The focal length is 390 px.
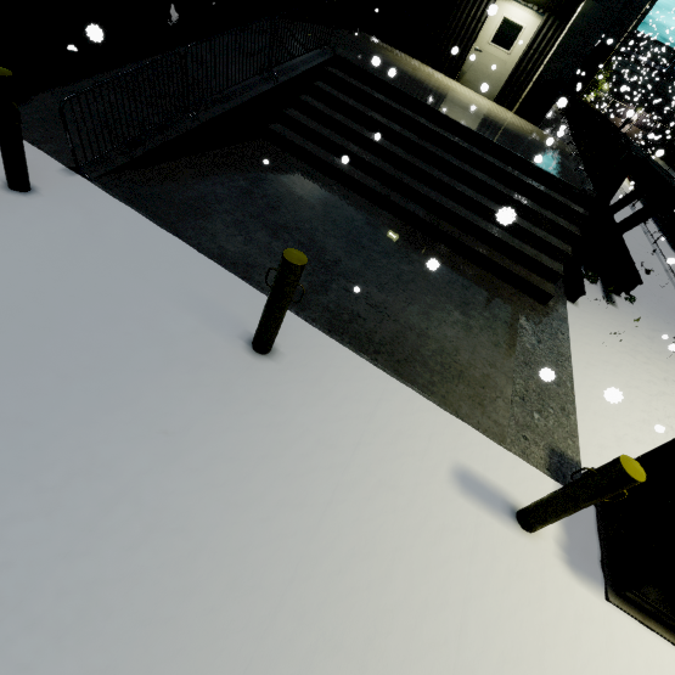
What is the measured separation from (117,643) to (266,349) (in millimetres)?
2405

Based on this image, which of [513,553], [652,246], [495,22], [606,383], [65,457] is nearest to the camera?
[65,457]

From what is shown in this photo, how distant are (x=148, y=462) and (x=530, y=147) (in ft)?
35.7

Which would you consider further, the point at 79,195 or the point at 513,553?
the point at 79,195

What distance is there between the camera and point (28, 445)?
2560 millimetres

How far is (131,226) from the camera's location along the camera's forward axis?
14.5ft

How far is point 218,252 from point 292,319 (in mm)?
1372

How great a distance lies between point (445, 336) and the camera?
216 inches

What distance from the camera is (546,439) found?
484 centimetres

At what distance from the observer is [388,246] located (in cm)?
669

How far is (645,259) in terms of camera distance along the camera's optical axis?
13120 millimetres

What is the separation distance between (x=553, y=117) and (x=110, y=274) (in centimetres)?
2111

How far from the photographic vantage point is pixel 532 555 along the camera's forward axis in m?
3.54

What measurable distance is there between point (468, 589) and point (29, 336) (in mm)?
4054

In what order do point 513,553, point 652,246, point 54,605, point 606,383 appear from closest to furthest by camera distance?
point 54,605
point 513,553
point 606,383
point 652,246

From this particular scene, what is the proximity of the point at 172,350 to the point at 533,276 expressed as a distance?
22.1 feet

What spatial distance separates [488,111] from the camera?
11.5 metres

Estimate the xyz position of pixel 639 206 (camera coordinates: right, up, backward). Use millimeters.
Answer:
(14497, 6336, -19318)

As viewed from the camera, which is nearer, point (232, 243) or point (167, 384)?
point (167, 384)

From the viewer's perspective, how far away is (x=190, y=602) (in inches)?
92.6

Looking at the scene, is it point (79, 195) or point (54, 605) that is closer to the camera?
point (54, 605)

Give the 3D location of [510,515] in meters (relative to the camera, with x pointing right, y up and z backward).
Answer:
(1.62, -1.68, -3.74)

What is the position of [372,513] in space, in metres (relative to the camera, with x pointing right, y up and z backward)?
(0.28, -1.44, -3.20)
